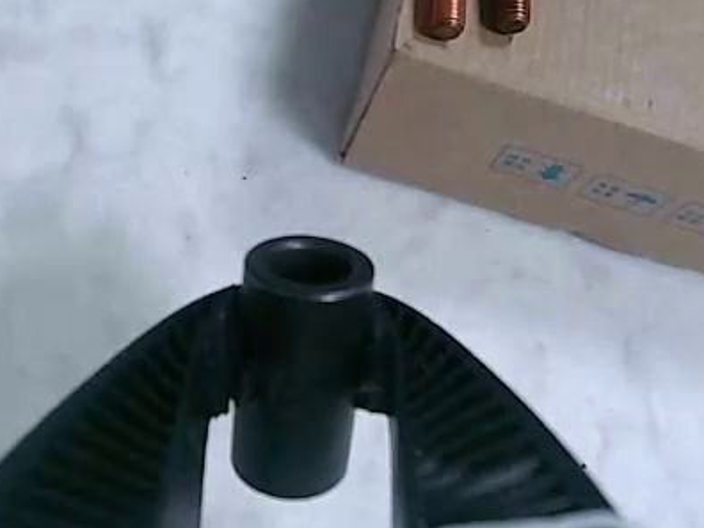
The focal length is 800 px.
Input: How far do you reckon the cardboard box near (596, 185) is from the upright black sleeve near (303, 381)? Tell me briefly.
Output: Estimated: 0.10m.
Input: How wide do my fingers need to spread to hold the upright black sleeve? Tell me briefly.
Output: Approximately 0.02m.
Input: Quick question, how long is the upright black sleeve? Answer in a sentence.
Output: I'd put the upright black sleeve at 0.04m.
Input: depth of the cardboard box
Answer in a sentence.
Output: It's 0.19m away.
